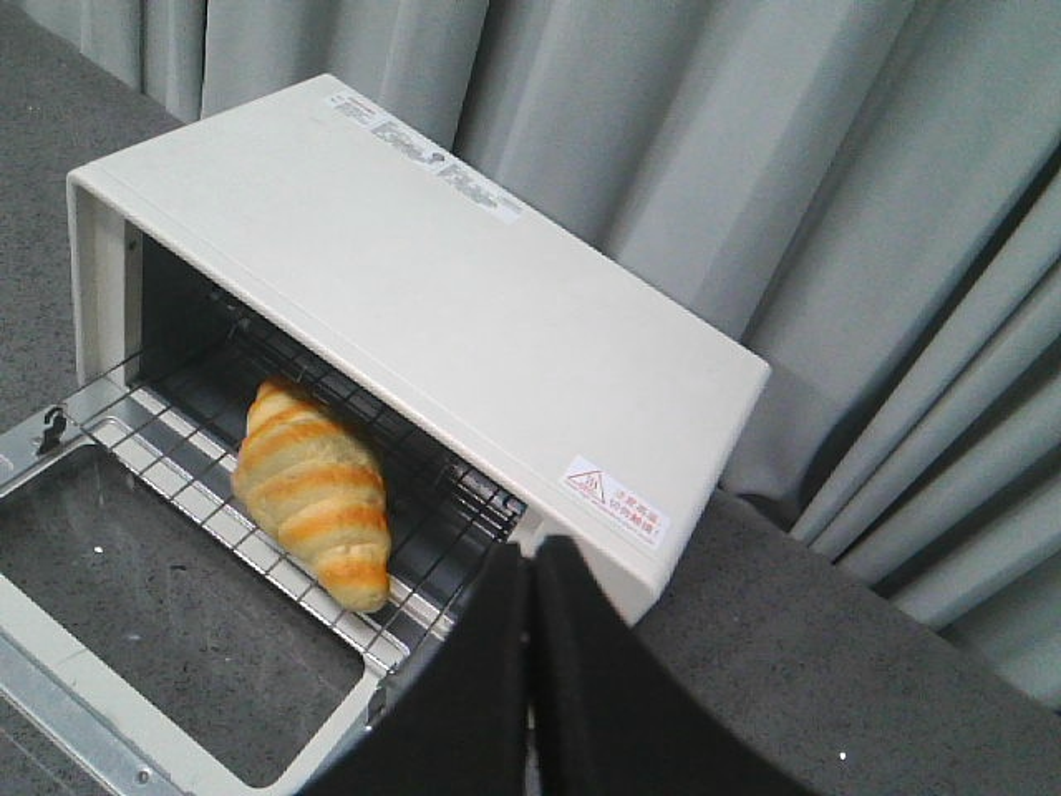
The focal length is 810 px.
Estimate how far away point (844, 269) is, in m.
0.613
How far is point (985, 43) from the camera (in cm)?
50.4
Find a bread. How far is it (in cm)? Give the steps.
Pixel: (307, 480)
Edges: (248, 423), (386, 556)
Size in the image = √((386 - 248)² + (556 - 423)²) = 192 px
Real size ≈ 11.2 cm
Depth = focal length · real size / size in the image = 810 · 11.2 / 192 = 47.2 cm
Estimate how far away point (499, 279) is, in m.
0.474
